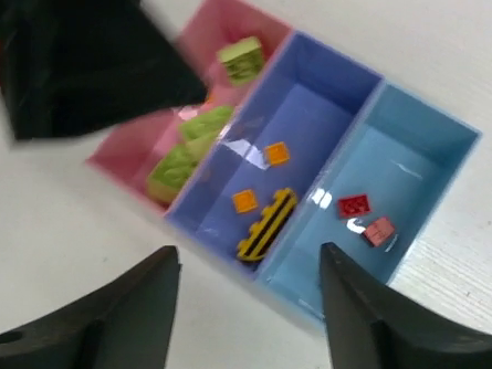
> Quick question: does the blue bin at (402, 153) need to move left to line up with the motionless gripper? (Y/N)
Y
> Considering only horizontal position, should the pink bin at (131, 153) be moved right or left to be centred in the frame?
right
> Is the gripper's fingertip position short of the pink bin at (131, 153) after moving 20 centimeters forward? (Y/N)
N
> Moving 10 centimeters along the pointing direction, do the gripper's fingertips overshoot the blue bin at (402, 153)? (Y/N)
N
